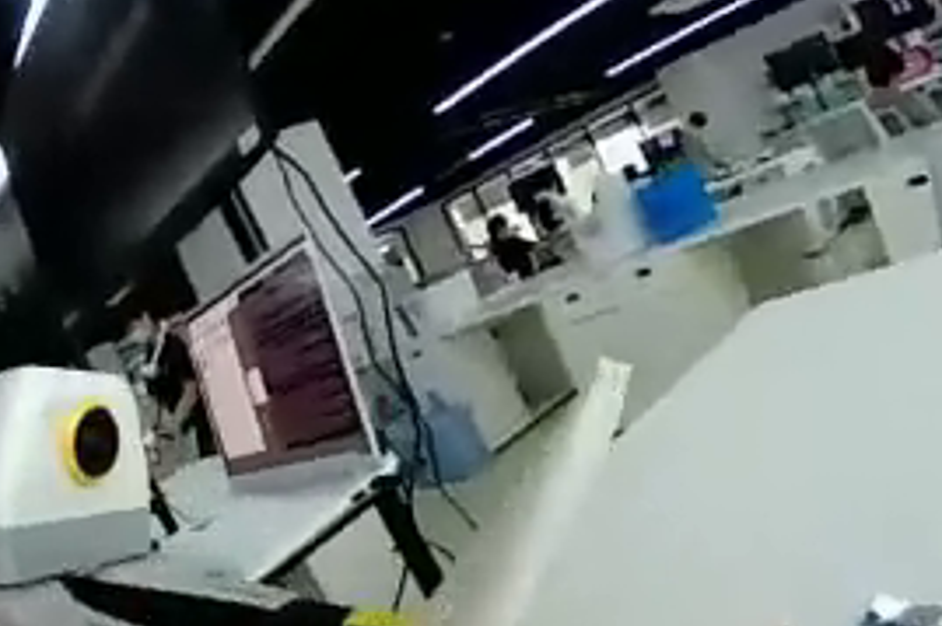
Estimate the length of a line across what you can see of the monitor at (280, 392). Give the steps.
Actual size ~ 21.6 cm
Opposite edges: (243, 276), (303, 463)
Apparent size = sqrt((303 - 243)**2 + (463 - 276)**2) = 196 px
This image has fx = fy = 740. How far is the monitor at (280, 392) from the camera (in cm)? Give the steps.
Distance from the camera = focal length * actual size / apparent size = 740 * 21.6 / 196 = 81.6 cm
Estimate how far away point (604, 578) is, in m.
0.575
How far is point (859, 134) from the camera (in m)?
2.897
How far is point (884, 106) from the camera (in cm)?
308.3
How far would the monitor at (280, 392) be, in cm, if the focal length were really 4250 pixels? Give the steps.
Distance from the camera = focal length * actual size / apparent size = 4250 * 21.6 / 196 = 468.4 cm
